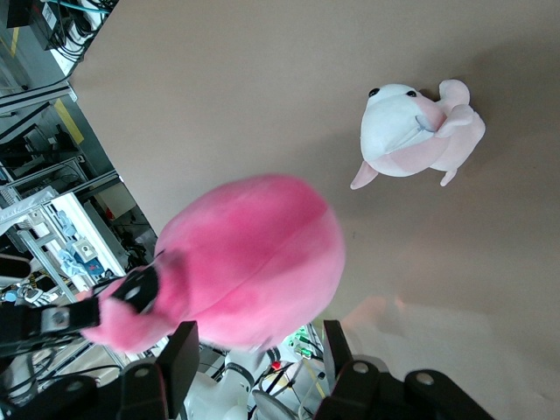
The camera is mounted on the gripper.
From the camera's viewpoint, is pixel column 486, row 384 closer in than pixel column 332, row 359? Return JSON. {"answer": false}
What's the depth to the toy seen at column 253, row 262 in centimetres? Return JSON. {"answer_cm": 33.8}
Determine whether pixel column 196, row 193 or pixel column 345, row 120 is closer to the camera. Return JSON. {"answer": "pixel column 345, row 120"}
